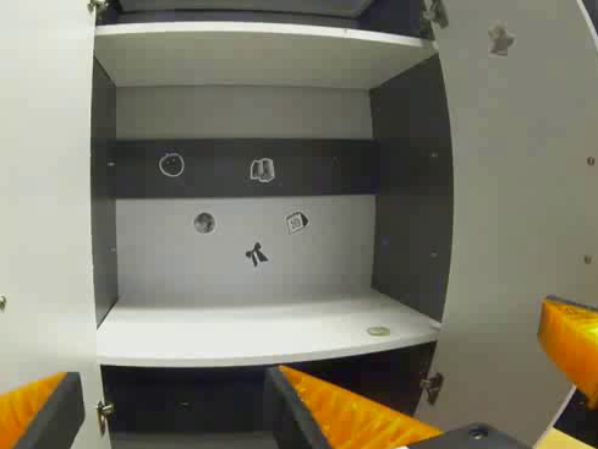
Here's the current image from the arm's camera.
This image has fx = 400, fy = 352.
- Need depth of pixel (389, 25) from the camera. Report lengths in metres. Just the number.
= 0.613
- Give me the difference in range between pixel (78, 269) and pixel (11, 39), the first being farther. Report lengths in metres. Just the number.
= 0.172
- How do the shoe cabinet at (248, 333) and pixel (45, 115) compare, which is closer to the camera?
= pixel (45, 115)
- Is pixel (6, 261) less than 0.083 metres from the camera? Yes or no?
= No
